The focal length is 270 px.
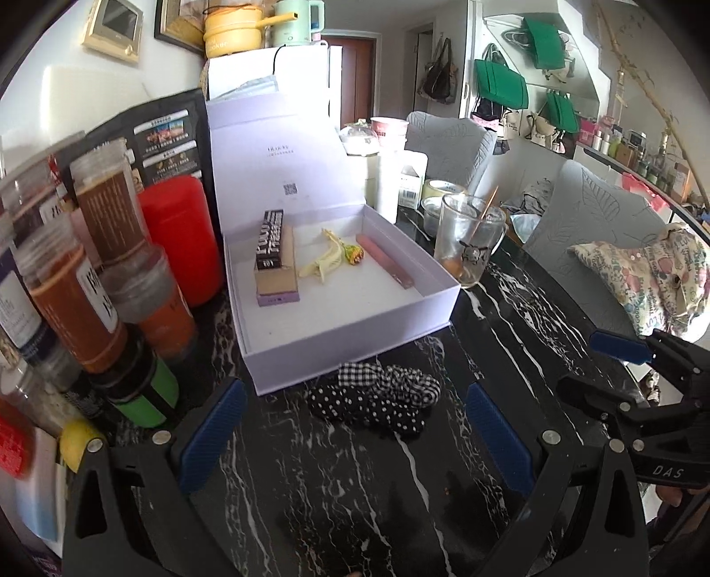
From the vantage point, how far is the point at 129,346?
0.542 feet

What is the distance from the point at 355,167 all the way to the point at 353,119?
361.5 centimetres

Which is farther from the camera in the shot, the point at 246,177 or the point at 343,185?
the point at 343,185

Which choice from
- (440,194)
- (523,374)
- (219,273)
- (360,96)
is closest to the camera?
(523,374)

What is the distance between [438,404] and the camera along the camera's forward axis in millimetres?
229

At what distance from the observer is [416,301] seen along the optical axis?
0.810 ft

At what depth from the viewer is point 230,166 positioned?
0.356 metres

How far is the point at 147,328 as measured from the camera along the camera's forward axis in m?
0.200

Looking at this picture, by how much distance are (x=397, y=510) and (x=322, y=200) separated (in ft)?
1.277

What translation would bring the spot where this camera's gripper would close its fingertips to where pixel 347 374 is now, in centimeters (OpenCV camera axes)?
(-0.5, 2.8, 9.6)

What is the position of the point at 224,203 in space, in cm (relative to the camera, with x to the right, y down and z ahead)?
(-18.4, -13.9, 34.2)

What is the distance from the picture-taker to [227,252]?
0.320 m

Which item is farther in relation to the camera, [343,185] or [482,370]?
[343,185]

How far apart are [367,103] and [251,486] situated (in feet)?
13.501

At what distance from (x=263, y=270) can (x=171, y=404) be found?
0.546 ft

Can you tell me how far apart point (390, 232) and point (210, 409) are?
32.8 cm

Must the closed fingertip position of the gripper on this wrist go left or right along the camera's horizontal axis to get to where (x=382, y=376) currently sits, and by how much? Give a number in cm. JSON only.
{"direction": "right", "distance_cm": 2.5}

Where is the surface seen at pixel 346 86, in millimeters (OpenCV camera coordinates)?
(-96, -2906, 2856)

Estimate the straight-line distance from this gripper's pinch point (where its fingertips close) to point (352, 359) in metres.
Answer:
0.130

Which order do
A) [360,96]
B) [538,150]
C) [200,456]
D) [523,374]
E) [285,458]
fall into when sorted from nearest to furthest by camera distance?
[200,456] < [285,458] < [523,374] < [538,150] < [360,96]

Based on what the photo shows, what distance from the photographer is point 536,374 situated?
9.76 inches

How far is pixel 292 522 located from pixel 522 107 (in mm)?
2295

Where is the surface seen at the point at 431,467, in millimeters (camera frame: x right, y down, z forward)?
(64, 135, 185)

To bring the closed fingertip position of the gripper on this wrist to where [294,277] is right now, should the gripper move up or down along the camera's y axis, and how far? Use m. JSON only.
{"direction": "up", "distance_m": 0.060}

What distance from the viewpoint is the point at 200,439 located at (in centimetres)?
6.8

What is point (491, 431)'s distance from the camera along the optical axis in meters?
0.081

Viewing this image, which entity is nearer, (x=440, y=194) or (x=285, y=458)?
(x=285, y=458)
